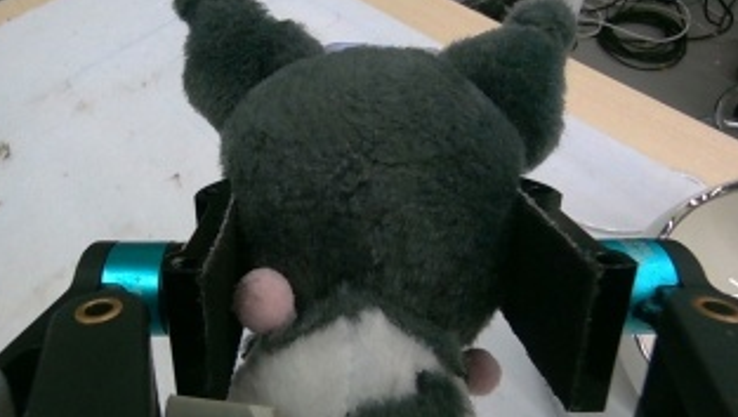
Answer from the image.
From the look of it, the spot at (390, 147) is 8 centimetres from the camera.
The range from the camera to the dark grey plush toy at (373, 170) is 8 centimetres.
The spot at (359, 314) and the dark grey plush toy at (373, 170) are 2 centimetres apart.
The distance from the camera to the spot at (524, 208) is 9 centimetres.
